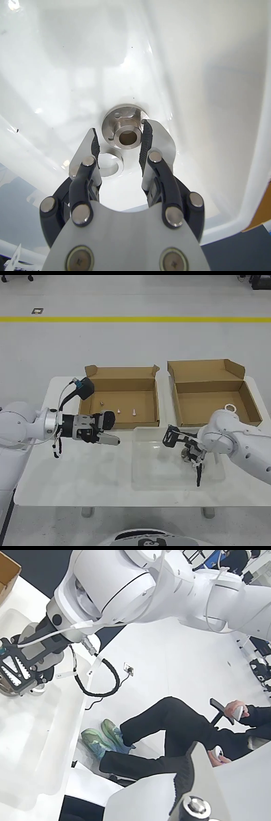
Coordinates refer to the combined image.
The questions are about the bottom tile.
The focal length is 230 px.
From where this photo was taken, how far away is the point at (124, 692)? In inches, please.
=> The point at (124, 692) sits about 81.7in away.
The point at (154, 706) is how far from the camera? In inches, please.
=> I'd say 55.7in.
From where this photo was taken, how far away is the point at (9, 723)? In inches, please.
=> Roughly 14.7in.
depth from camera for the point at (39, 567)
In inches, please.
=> I'd say 43.0in.
